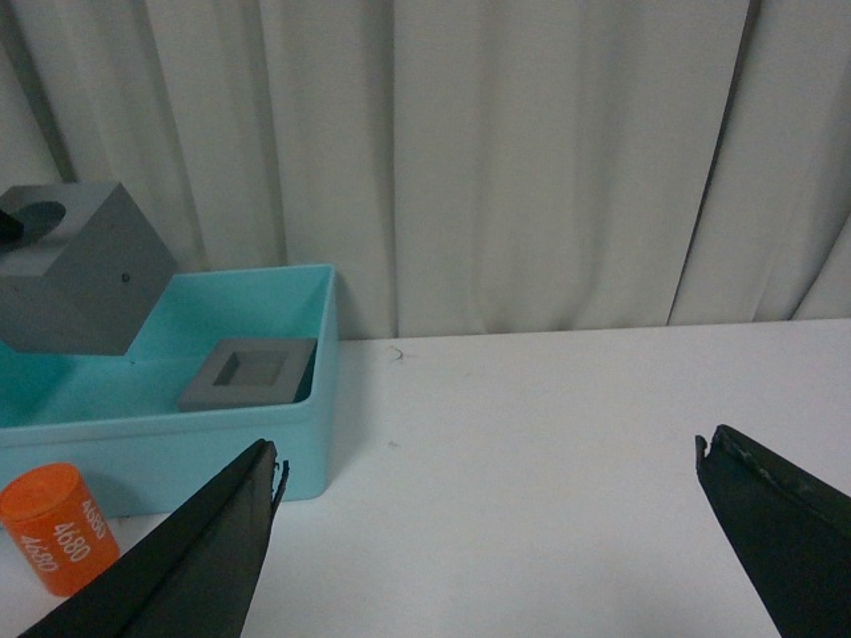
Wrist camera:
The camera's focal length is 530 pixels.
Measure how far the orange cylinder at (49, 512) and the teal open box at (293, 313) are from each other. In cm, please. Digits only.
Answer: 30.1
